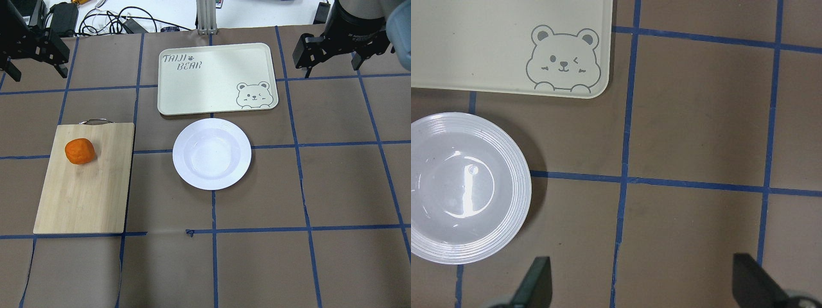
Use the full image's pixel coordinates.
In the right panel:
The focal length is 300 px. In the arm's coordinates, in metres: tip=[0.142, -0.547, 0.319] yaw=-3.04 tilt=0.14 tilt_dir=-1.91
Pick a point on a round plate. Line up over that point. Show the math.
Round plate: at (466, 185)
Where the gripper would land: (614, 197)
Error right in the picture ≈ -0.231 m
Error up in the picture ≈ 0.026 m
Picture right, in the arm's axes = (cos(yaw), sin(yaw)) = (cos(-3.04), sin(-3.04)) = (-0.995, -0.101)
Picture up, in the arm's axes = (-sin(yaw), cos(yaw)) = (0.101, -0.995)
Move = error right × picture right + error up × picture up = -0.231 × (-0.995, -0.101) + 0.026 × (0.101, -0.995) = (0.232, -0.003) m
New position = tip + move = (0.142, -0.547) + (0.232, -0.003) = (0.374, -0.550) m
Length of the move = √(0.232² + (-0.003)²) = 0.232 m
Already lined up (within 0.02 m)? 0.232 ≥ 0.02, so no
